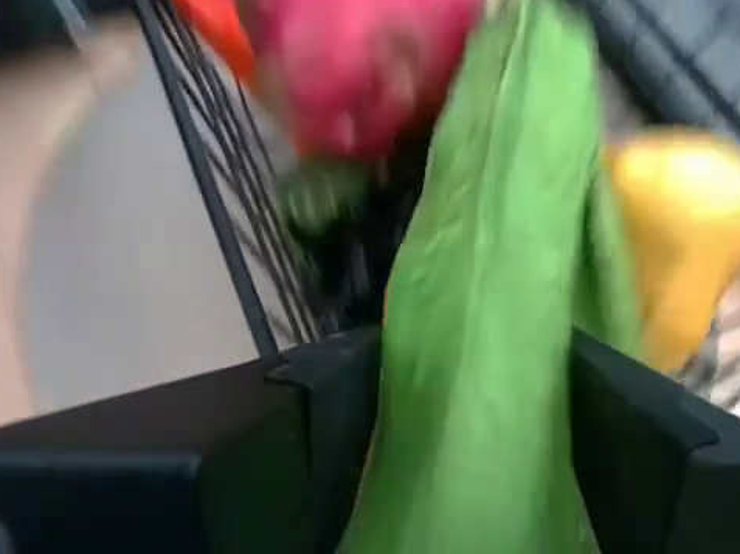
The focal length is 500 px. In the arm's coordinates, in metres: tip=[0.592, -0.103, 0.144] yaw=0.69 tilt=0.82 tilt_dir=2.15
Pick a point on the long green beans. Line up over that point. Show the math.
Long green beans: pixel (492, 306)
Where the gripper would land: (461, 360)
Gap right in the image ≈ 0.004 m
Gap up in the image ≈ 0.008 m
Image right, in the arm's axes = (cos(yaw), sin(yaw)) = (cos(0.69), sin(0.69)) = (0.771, 0.637)
Image up, in the arm's axes = (-sin(yaw), cos(yaw)) = (-0.637, 0.771)
Move = gap right × image right + gap up × image up = 0.004 × (0.771, 0.637) + 0.008 × (-0.637, 0.771) = (-0.002, 0.009) m
New position = tip + move = (0.592, -0.103) + (-0.002, 0.009) = (0.590, -0.094) m
Length of the move = √((-0.002)² + 0.009²) = 0.009 m
Lined up before moving (within 0.02 m)? 0.009 < 0.02, so yes
